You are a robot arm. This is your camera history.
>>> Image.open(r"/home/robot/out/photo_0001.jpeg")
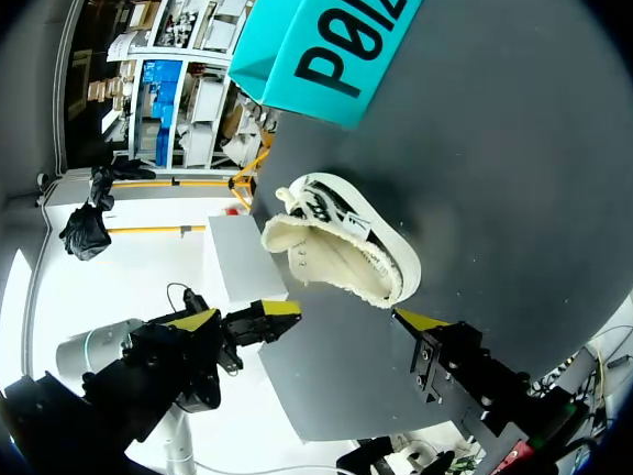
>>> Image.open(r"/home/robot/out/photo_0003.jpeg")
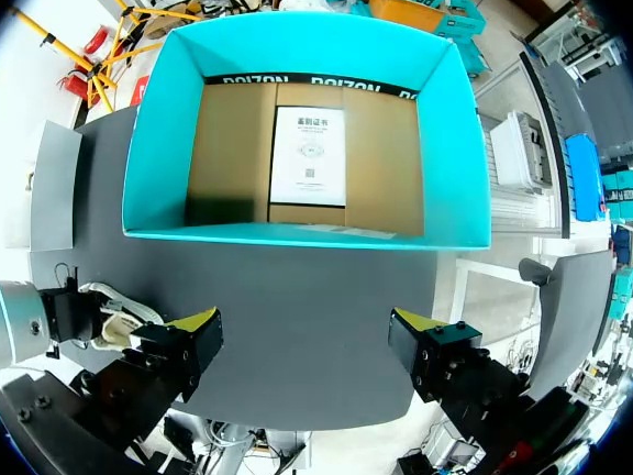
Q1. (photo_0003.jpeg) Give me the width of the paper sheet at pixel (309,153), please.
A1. about 11.1 cm

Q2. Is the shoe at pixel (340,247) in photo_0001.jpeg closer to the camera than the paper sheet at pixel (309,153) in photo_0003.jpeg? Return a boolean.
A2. true

